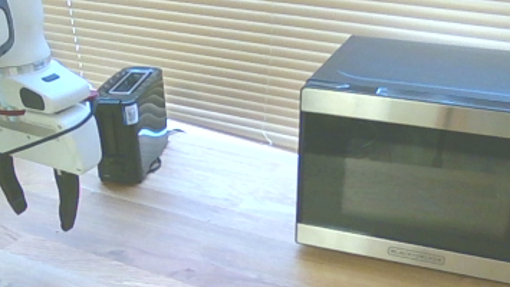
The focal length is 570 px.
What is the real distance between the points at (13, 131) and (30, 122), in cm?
3.3
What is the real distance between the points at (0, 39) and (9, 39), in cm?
1.2
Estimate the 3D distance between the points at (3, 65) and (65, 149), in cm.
10.9
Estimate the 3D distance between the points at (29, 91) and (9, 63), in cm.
3.5
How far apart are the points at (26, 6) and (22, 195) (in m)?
0.27
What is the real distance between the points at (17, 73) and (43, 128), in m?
0.07
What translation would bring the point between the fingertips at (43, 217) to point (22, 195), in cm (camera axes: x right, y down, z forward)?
-3.2, -2.9, 0.9
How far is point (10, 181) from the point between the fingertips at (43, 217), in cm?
6.2
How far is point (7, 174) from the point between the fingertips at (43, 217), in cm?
7.1
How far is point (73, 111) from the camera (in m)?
0.64
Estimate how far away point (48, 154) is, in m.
0.67
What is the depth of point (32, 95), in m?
0.61
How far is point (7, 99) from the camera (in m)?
0.62
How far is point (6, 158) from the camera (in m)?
0.73
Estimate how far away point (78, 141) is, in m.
0.64
